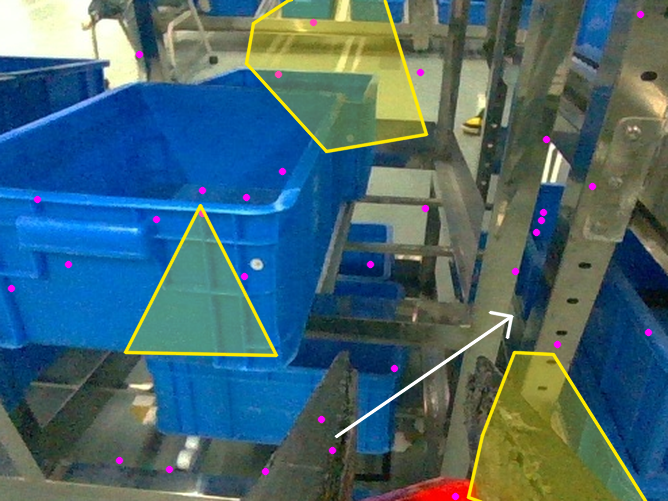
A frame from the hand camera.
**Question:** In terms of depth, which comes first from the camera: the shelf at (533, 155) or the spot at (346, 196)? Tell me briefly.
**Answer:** That's the shelf at (533, 155).

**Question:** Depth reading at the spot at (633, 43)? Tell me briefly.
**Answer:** Roughly 42.6 centimetres.

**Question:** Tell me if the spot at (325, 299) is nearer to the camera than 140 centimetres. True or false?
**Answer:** true

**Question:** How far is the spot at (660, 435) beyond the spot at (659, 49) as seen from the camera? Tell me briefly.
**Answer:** About 15.7 centimetres further away.

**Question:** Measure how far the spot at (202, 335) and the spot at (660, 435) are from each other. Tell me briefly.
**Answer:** It's about 50.8 centimetres.

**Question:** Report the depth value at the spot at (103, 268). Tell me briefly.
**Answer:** That's 46.4 centimetres.

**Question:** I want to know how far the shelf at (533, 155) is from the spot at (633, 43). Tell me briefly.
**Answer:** About 11.8 centimetres, straight-line.

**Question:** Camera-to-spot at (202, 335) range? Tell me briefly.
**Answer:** Its depth is about 49.4 centimetres.

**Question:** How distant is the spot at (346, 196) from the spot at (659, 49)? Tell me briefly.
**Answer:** About 53.9 centimetres, straight-line.

